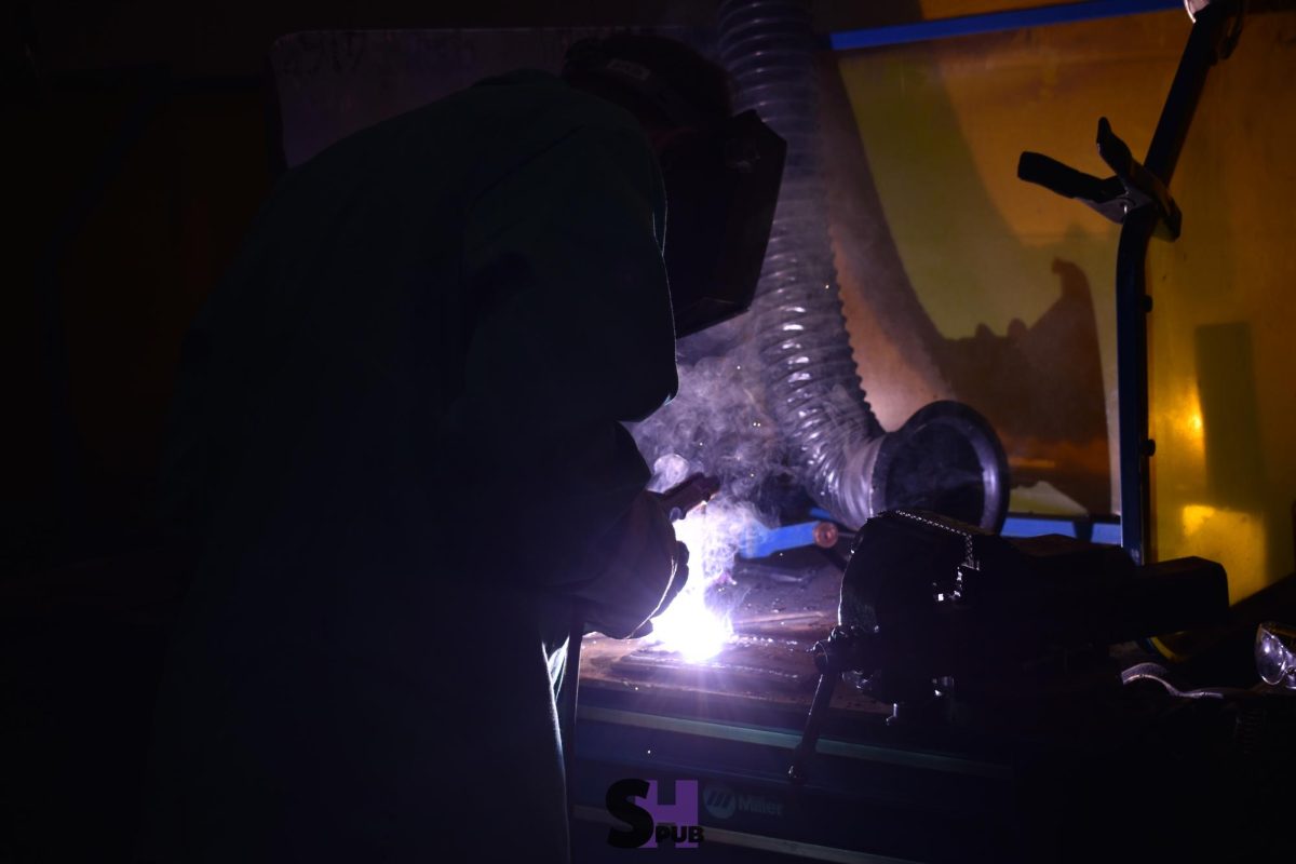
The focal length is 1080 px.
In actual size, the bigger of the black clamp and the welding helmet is the welding helmet.
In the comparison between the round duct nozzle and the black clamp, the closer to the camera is the black clamp.
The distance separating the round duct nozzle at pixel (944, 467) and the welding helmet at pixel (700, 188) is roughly 2 feet.
